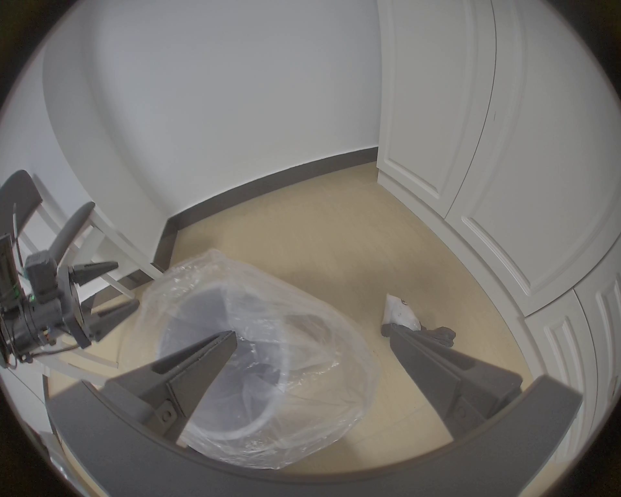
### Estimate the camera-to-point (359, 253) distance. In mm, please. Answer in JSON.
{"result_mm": 538}

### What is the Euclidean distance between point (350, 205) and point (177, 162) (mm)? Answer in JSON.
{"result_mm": 774}

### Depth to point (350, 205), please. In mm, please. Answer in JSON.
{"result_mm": 690}

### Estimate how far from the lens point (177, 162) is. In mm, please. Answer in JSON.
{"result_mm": 544}

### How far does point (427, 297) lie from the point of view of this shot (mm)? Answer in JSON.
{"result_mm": 414}

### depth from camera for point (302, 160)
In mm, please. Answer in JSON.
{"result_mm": 771}

